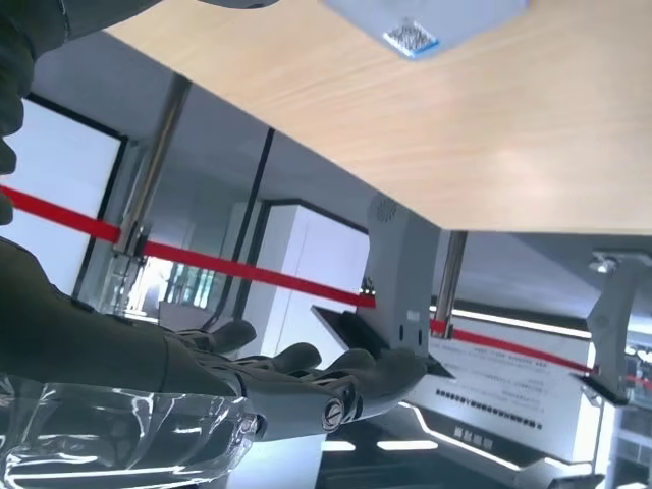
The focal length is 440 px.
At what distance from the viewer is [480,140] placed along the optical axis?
394mm

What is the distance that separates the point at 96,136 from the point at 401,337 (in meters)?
2.371

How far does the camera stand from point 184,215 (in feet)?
11.118

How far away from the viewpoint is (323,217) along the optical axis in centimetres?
346.3

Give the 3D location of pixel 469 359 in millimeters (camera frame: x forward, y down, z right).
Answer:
(6794, 1763, 2188)

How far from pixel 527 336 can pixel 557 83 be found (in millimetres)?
6548

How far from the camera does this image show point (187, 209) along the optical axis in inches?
133.43

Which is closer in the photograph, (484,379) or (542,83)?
(542,83)

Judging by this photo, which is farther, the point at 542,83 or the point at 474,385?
the point at 474,385

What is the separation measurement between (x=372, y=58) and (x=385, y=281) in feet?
3.865

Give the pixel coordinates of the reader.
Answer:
[428,17]

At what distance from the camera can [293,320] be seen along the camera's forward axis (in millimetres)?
3283

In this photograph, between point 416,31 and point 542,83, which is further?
point 542,83

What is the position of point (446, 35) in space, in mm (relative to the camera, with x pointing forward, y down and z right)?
(234, -110, 63)

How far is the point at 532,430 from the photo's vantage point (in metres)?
5.959

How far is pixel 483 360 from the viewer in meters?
6.673

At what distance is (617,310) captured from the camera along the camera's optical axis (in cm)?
301.0

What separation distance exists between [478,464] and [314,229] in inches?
179.52
